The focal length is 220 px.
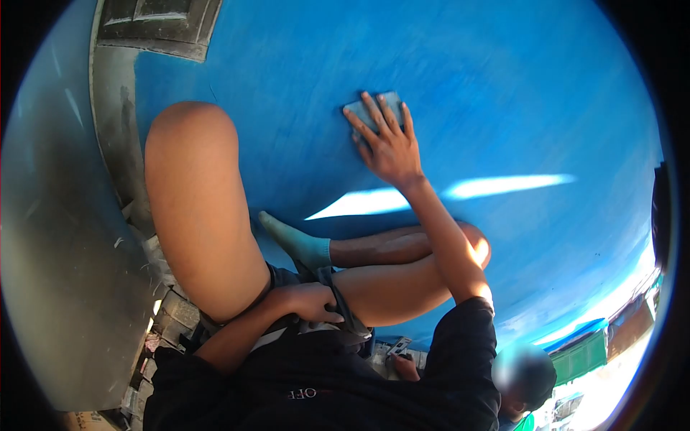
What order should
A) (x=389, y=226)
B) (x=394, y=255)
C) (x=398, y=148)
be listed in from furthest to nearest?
(x=389, y=226), (x=394, y=255), (x=398, y=148)

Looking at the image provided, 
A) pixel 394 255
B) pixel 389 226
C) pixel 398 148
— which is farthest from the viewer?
pixel 389 226

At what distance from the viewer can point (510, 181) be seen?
0.34m

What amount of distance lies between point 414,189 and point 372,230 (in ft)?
0.65

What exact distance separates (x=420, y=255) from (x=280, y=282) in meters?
0.28

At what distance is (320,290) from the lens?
0.37 metres

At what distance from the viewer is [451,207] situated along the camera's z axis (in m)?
0.42

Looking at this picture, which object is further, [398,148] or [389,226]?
[389,226]

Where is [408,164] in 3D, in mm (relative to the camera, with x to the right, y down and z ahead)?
(129, -90, 353)

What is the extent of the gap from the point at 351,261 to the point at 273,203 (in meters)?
0.25

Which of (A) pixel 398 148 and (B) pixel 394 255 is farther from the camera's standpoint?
(B) pixel 394 255

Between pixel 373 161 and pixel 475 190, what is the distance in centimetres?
22.2

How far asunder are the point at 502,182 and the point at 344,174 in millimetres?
338

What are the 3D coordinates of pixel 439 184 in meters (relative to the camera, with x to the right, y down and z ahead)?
(0.211, -0.065, 0.395)

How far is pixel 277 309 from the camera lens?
32.6 centimetres

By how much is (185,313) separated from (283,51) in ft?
3.30

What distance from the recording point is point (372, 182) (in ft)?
1.47

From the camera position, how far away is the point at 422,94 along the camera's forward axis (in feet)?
0.99

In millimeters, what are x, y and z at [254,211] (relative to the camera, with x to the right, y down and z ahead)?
(-220, -18, 596)

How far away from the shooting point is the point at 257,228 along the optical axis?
2.046ft

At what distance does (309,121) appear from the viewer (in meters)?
0.39

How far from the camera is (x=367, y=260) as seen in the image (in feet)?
1.61
